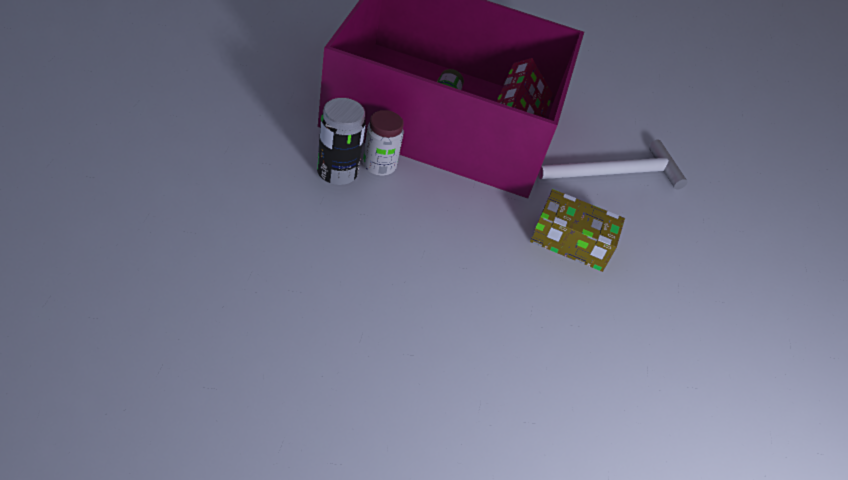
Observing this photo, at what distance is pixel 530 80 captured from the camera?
1348 millimetres

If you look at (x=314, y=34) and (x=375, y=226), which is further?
(x=314, y=34)

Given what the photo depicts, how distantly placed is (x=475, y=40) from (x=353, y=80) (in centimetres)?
33.1

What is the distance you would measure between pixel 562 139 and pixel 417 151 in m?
0.310

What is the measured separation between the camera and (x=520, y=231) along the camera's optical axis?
1.240 meters

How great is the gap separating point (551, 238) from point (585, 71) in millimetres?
549

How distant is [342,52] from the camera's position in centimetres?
119.7

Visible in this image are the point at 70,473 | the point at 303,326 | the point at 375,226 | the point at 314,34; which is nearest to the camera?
the point at 70,473

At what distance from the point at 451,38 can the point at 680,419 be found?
0.832 meters

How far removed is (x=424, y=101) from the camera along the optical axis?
1.213 meters

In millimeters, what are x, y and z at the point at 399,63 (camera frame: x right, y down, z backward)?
(-50, -358, -1486)

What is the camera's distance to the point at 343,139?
115.4 centimetres

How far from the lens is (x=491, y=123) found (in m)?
1.205

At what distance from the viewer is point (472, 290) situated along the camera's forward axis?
1.139m

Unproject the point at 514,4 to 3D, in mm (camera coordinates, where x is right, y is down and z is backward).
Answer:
(213, -553, -1721)

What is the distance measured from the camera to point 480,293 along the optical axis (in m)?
1.137
